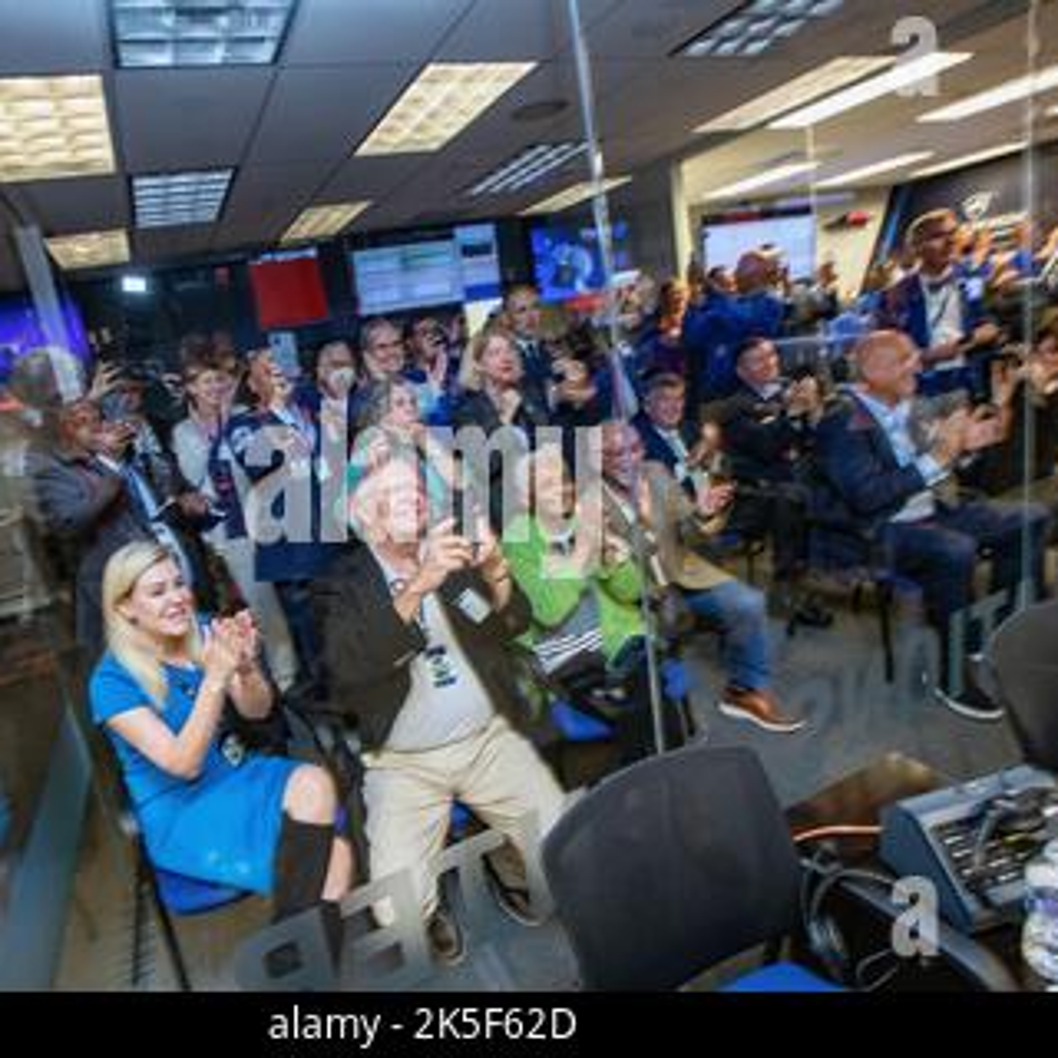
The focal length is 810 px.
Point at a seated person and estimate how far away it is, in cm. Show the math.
Position in the image: (434, 689)
Endpoints: (388, 464), (461, 953)
Apparent size = √((461 − 388)² + (953 − 464)²) = 494 px
Real size ≈ 109.5 cm
Depth = focal length × real size ÷ apparent size = 810 × 109.5 ÷ 494 = 179.5 cm
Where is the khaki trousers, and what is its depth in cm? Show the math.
Position in the image: (447, 781)
Endpoints: (368, 831), (550, 775)
Apparent size = √((550 − 368)² + (831 − 775)²) = 190 px
Real size ≈ 42.2 cm
Depth = focal length × real size ÷ apparent size = 810 × 42.2 ÷ 190 = 179.9 cm
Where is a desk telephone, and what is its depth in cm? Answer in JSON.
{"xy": [983, 841], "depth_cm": 120.6}
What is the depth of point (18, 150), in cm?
152.7
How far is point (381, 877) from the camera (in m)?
1.739
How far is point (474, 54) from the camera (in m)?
1.894
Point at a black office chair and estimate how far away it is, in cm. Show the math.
Position in the image: (699, 881)
Endpoints: (547, 838), (1006, 973)
Apparent size = √((1006 − 547)² + (973 − 838)²) = 478 px
Real size ≈ 72.6 cm
Depth = focal length × real size ÷ apparent size = 810 × 72.6 ÷ 478 = 123.0 cm
